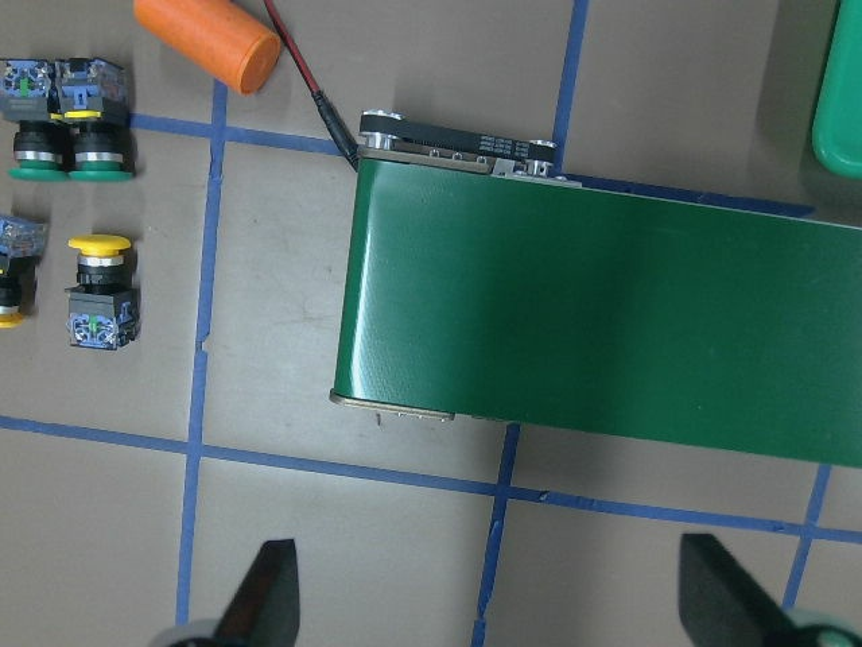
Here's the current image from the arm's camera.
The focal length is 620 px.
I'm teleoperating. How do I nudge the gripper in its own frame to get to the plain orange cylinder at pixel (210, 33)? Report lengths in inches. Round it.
The gripper should go 6 in to the left, 8 in up and 10 in forward.
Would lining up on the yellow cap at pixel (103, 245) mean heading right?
No.
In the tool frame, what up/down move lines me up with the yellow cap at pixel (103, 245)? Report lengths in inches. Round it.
In the gripper's frame, the vertical correction needed to align with the yellow cap at pixel (103, 245) is 3 in up.
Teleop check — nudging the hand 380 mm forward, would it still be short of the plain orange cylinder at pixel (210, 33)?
No.
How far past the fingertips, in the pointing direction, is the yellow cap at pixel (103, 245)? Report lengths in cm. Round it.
Approximately 28 cm.
